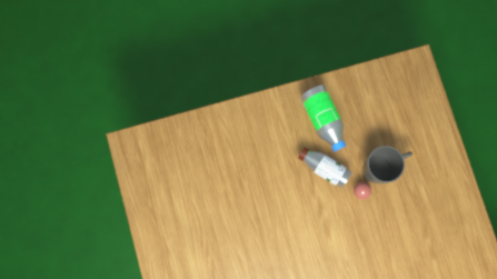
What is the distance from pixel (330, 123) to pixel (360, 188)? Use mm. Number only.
155
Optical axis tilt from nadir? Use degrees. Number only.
12
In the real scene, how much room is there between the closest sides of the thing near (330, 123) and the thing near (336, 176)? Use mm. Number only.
16
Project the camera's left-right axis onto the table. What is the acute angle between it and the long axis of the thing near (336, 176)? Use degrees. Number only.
32
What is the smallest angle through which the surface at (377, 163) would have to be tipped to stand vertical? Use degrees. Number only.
90
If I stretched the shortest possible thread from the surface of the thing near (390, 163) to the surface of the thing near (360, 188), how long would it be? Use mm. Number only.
8
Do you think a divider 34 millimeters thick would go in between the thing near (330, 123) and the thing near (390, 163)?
yes
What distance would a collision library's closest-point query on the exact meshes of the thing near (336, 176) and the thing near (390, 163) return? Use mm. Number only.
26
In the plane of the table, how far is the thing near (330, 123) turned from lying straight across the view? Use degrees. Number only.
66
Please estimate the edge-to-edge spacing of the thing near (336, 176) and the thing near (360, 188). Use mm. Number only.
23
